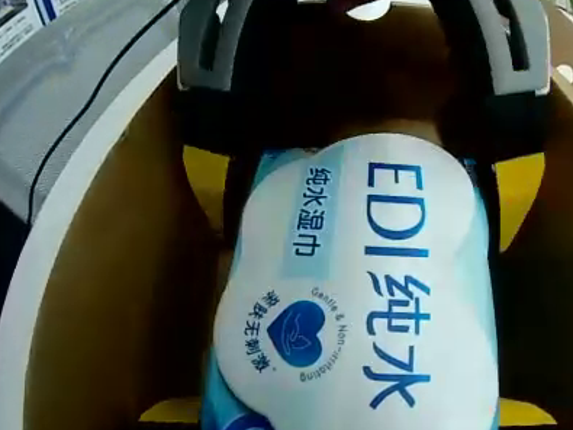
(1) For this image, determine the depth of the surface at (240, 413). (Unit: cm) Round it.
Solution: 6 cm
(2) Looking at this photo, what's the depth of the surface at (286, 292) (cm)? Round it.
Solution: 8 cm
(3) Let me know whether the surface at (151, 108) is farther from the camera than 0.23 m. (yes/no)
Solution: no
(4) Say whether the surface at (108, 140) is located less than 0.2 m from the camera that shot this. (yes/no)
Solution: no
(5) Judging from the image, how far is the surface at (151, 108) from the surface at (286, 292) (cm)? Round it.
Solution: 8 cm
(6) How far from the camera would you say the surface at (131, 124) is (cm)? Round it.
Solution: 9 cm
